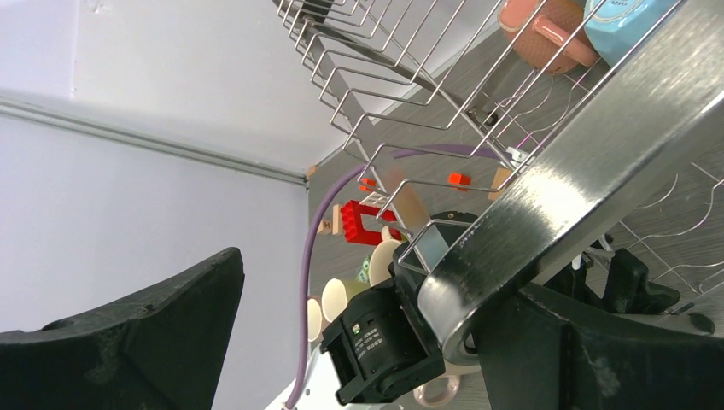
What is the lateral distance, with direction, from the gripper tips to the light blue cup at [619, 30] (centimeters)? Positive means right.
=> 24
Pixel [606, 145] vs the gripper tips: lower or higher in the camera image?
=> higher
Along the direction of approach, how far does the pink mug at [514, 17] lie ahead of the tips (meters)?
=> 0.35
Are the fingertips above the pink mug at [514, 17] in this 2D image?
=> no
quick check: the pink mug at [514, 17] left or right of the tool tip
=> right
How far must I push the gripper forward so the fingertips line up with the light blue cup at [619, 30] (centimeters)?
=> 25
